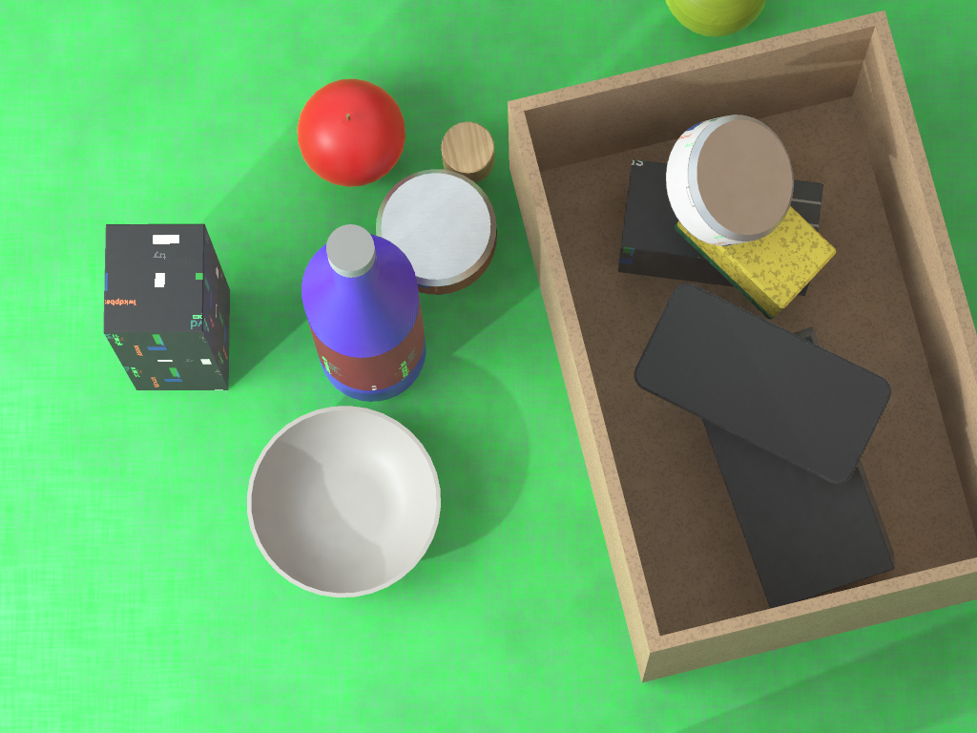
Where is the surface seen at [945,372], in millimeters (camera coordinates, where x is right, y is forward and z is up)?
(313, 2353, -4)

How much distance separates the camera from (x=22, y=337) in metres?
2.432

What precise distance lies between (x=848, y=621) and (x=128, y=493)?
1.676ft

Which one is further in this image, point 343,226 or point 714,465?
point 714,465

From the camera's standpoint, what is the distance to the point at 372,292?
2194 mm

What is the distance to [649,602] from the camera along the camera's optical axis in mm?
2216

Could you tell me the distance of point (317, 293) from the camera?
2219 mm

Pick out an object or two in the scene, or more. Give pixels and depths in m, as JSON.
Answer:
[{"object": "cylinder", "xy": [468, 151], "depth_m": 2.422}, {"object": "bowl", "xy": [343, 501], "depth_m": 2.400}]

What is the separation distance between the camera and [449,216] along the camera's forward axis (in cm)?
240.9

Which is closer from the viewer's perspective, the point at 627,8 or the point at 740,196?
the point at 740,196

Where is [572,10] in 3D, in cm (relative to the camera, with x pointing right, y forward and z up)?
(6.1, 247.6, 25.7)

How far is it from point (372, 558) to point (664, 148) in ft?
1.185

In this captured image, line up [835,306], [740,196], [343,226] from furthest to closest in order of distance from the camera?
[835,306]
[740,196]
[343,226]

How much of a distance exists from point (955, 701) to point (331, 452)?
1.531ft

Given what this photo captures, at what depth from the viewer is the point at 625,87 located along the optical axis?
7.511 ft

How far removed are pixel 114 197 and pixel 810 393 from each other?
529mm

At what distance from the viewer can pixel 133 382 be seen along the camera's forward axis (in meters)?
2.393

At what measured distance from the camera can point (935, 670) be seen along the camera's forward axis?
2.375m
